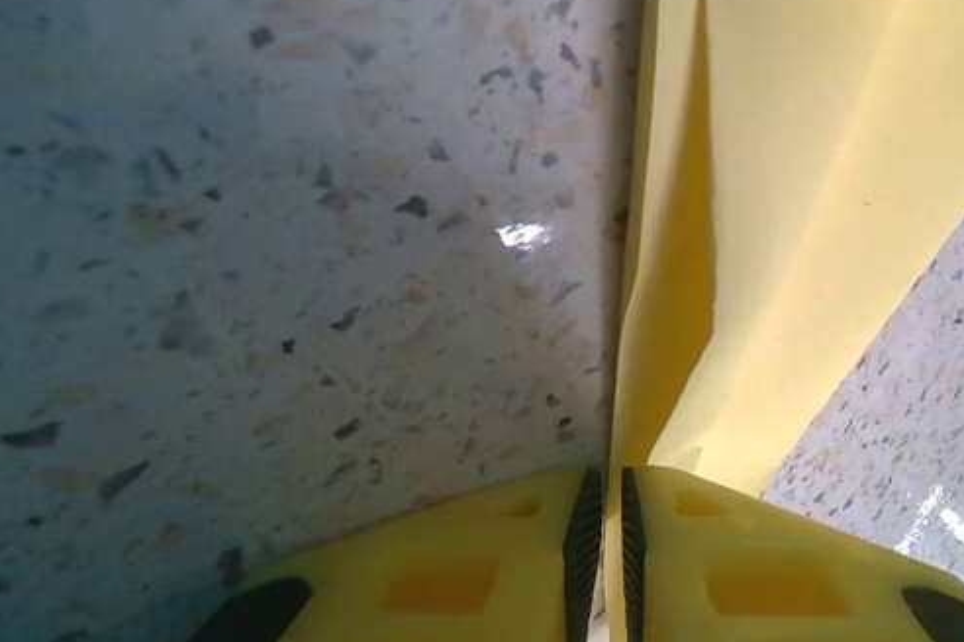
| finger alignment to the paper at pixel <849, 143> | right: 3.1 cm, up: 3.7 cm |
| the paper at pixel <849, 143> distance along gripper axis | 2.4 cm |
